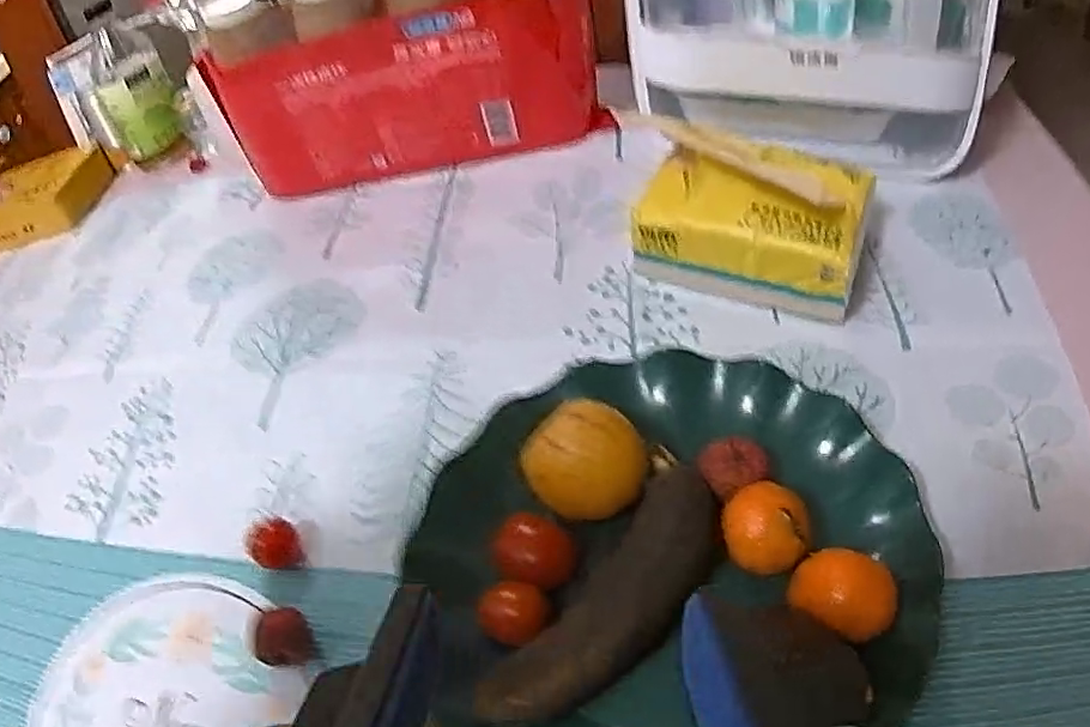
[INFO] object width the large yellow fruit seen at 587,462: 0.05 meters
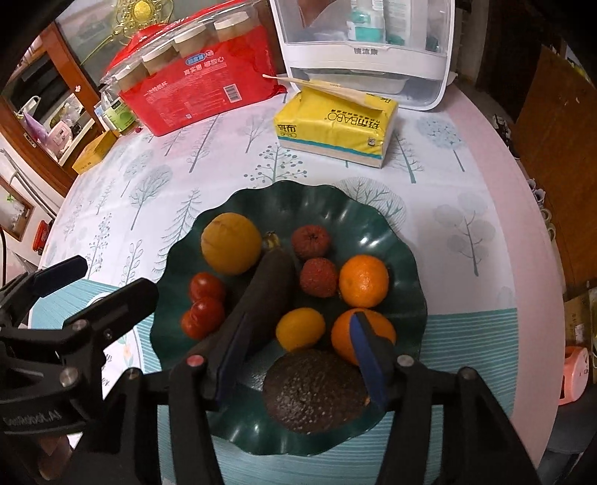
[INFO] object width the small reddish-brown fruit seen at 318,273: 0.03 meters
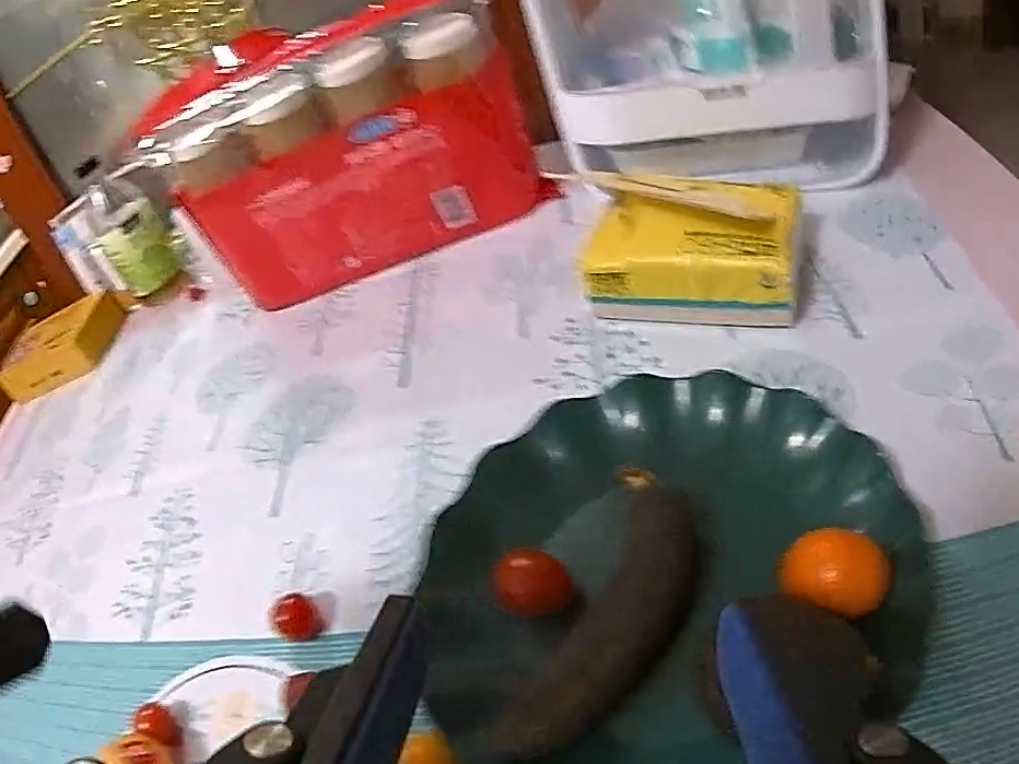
[INFO] object width the red tomato seen at 529,578: 0.04 meters
